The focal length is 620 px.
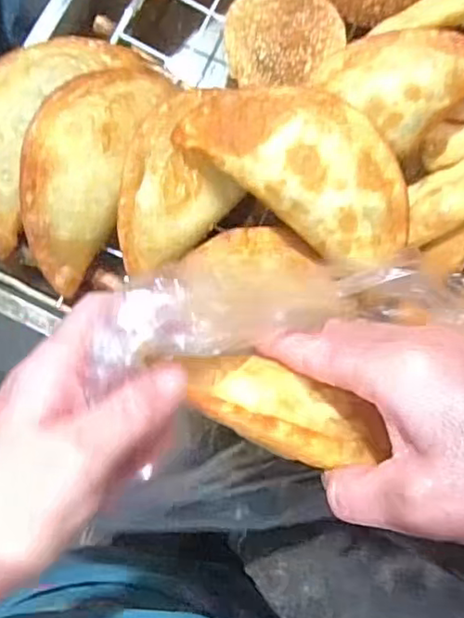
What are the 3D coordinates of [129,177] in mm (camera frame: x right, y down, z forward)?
(-58, -73, 345)

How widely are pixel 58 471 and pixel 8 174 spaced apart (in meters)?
0.211

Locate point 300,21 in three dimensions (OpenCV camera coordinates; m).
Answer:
(0.041, -0.179, 0.406)

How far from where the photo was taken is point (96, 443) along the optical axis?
20.4 centimetres

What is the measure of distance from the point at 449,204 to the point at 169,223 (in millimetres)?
155

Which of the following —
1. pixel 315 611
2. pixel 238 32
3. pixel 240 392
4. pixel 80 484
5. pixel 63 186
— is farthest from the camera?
pixel 238 32

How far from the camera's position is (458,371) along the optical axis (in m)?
0.225

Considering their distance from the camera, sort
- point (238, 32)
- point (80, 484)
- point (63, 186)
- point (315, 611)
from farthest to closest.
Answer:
point (238, 32), point (63, 186), point (315, 611), point (80, 484)

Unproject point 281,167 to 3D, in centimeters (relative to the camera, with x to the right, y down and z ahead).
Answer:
(2.5, -7.4, 33.6)

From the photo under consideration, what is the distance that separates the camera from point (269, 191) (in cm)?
34.0

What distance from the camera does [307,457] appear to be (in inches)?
9.50

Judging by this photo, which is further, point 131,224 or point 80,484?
point 131,224

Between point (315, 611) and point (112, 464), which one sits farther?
point (315, 611)

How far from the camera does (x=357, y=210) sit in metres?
0.339

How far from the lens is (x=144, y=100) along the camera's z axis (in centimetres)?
36.4

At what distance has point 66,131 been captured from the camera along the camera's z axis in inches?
13.42

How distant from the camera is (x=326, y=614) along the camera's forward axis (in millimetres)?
283

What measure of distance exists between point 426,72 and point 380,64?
25 millimetres

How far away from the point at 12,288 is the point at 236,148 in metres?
0.151

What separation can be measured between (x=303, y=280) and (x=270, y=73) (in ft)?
0.477

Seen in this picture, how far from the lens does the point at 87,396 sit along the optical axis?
0.709 ft

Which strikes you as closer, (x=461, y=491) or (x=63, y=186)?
(x=461, y=491)

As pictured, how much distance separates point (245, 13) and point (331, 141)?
0.406 feet
